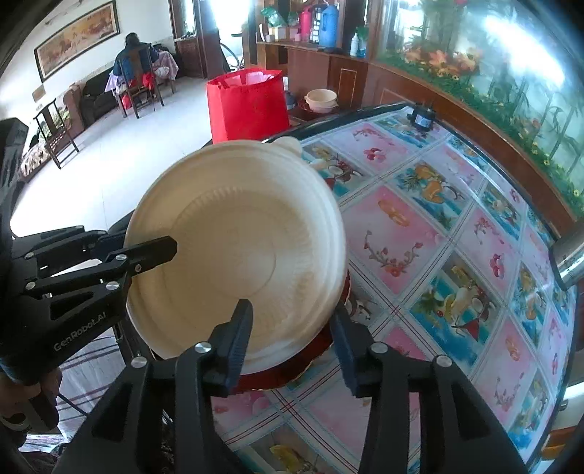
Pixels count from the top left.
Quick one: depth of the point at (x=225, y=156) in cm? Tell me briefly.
Around 13.8 cm.
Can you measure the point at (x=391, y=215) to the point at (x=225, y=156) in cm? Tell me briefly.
Approximately 23.5 cm.
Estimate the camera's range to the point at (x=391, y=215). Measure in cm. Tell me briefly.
28.6 cm.
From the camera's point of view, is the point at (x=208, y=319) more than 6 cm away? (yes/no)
Yes.
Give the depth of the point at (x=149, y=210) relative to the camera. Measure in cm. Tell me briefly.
13.6 cm from the camera.
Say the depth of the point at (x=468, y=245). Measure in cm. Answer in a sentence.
I'd say 26.3 cm.
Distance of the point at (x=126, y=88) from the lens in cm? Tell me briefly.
Roughly 162.9 cm.
